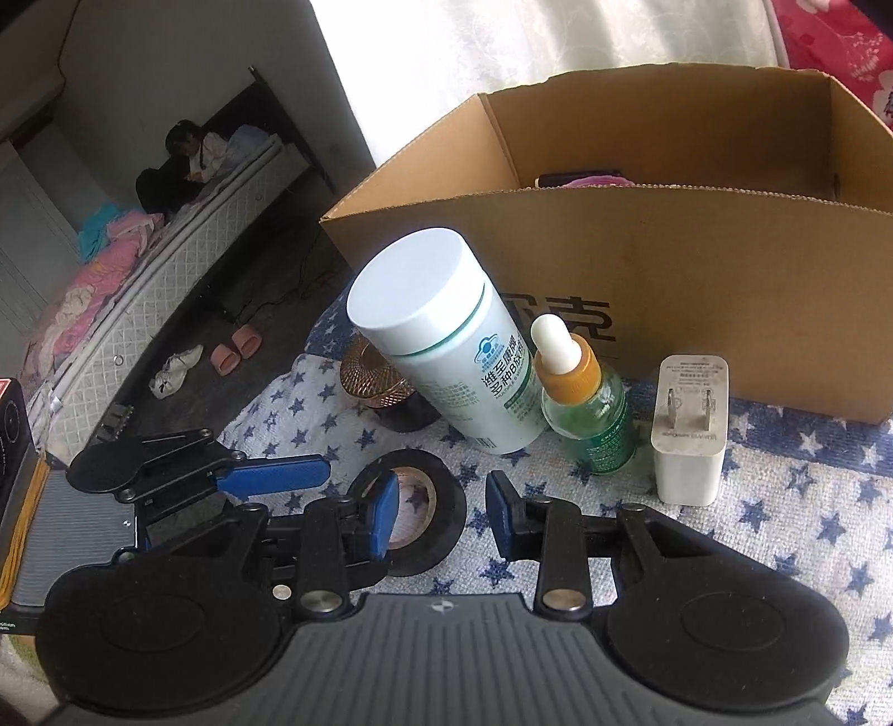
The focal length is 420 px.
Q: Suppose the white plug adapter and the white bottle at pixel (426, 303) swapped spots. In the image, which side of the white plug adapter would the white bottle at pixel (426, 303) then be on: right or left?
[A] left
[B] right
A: [B] right
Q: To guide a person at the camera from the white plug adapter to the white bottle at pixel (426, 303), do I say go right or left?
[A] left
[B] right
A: [A] left
